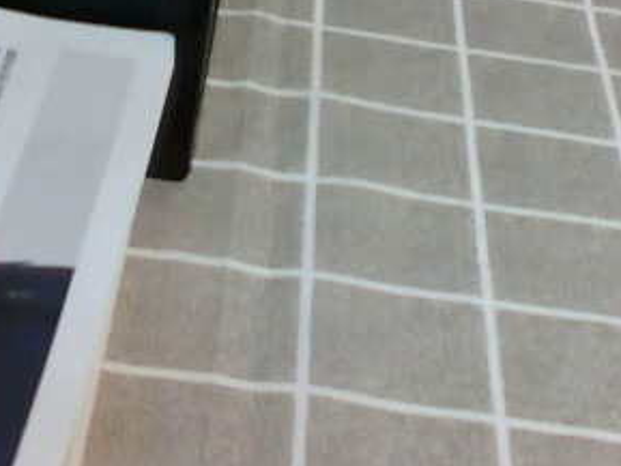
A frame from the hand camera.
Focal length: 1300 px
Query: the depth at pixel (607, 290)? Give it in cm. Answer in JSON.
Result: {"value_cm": 36.6}
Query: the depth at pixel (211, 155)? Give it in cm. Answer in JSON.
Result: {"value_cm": 37.7}
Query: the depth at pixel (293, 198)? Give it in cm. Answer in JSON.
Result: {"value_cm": 37.0}
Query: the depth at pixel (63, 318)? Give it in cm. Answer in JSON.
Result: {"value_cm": 26.0}
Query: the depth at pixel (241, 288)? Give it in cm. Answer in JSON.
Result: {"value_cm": 34.1}
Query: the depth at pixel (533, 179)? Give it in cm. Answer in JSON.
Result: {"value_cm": 39.5}
